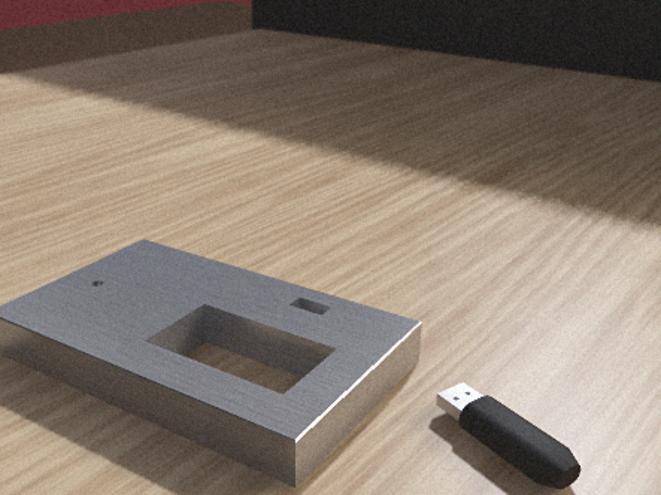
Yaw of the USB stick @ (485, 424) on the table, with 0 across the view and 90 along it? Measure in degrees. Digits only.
55
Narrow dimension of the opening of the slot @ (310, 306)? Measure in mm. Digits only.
7
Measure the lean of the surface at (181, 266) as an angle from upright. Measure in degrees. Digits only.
90
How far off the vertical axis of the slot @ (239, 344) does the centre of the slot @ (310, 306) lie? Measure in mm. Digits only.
37
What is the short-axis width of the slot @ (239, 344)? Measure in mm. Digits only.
32
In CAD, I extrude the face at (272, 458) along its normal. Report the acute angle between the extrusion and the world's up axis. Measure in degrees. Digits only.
90
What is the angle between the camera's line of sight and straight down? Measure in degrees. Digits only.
66
